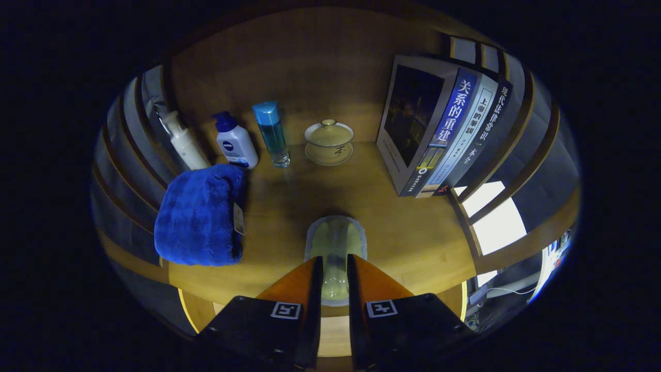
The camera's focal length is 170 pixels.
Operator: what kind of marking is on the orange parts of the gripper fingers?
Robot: black and white square tags
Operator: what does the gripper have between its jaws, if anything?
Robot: a clear, see-through container
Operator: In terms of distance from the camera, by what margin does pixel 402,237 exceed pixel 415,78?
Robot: 7.3 centimeters
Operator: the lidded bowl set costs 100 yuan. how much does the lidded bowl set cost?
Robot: the lidded bowl set costs 100 yuan.
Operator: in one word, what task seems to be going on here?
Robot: tidying
